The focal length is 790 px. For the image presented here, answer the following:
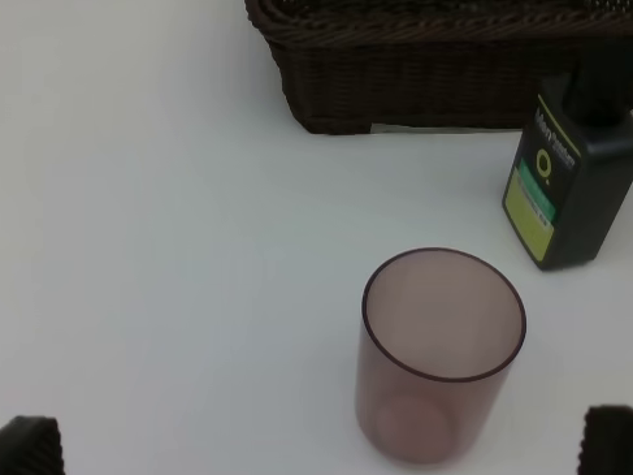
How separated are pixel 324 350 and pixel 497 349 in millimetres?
106

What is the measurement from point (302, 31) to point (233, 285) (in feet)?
0.49

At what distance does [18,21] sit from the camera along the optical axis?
609 millimetres

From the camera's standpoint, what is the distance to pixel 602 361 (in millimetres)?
427

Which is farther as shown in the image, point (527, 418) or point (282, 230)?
point (282, 230)

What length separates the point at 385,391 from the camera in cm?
33.6

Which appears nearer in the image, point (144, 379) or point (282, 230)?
point (144, 379)

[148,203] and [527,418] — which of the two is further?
[148,203]

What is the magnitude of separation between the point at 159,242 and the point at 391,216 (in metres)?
0.14

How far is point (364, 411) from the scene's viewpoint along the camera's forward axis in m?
0.37

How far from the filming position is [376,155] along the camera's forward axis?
52.6cm

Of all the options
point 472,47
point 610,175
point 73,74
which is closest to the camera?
point 610,175

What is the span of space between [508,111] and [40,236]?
308mm

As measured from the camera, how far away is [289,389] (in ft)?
1.33

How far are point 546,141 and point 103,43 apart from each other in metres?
0.34

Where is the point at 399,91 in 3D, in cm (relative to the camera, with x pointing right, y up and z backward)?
(5.3, 9.2, -50.1)

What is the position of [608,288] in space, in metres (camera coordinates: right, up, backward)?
(0.169, -0.029, -0.462)

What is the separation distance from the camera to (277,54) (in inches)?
18.94

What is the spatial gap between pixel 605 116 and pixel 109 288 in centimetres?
27.7

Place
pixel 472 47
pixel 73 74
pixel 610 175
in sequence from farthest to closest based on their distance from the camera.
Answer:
pixel 73 74 > pixel 472 47 > pixel 610 175

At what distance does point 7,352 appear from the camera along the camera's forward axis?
412 mm

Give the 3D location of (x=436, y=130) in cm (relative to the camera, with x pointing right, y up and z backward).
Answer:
(8.2, 7.3, -54.3)

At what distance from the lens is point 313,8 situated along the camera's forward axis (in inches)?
24.14
